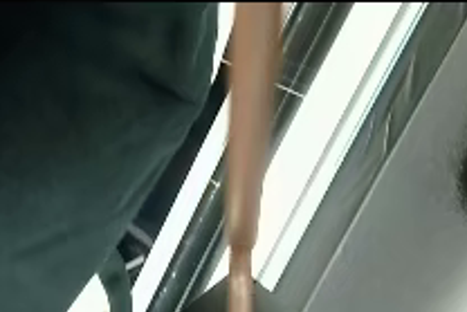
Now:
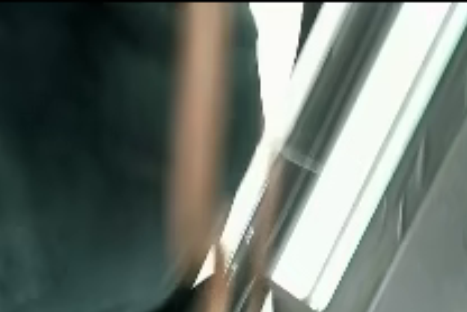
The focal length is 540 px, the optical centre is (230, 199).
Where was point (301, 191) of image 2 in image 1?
[288, 105]
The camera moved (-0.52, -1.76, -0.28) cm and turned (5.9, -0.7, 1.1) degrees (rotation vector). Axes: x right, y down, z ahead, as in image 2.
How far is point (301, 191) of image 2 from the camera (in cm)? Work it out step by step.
Match in image 1: (288, 105)
Lens distortion: small
With the camera's turn undone = (288, 105) rotated by (-5.9, 0.7, -1.1) degrees = (293, 160)
Shift in y = 160 - 191 = -31 px
Pixels from centre = 160 - 199 = -39 px
Depth = (focal length × move down - pixels from centre × move ahead) / shift = (540 × (-1.76) - (-39) × (-0.28)) / (-31) = (-950.4 - 10.92) / (-31) = -961.32 / (-31) = 31.0 cm
